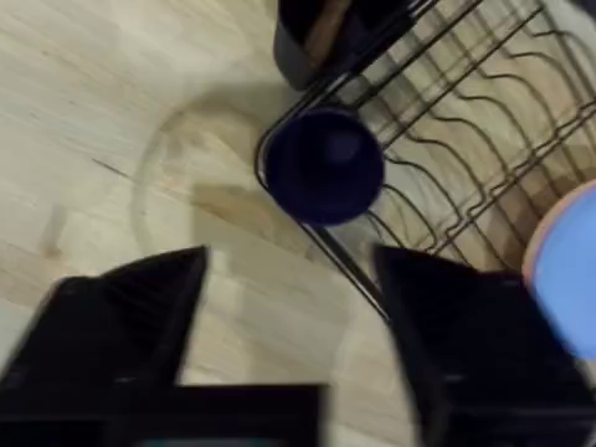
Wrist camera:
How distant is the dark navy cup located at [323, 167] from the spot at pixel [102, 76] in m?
roughly 0.188m
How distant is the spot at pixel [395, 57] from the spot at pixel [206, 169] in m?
roughly 0.190m
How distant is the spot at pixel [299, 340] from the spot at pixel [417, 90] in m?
roughly 0.254m
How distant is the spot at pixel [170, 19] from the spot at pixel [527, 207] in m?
roughly 0.370m
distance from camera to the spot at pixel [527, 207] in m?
I'd estimate 0.454m.
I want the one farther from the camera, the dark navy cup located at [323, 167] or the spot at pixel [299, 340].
Farther: the spot at pixel [299, 340]
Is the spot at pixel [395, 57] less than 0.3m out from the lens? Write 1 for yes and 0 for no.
0
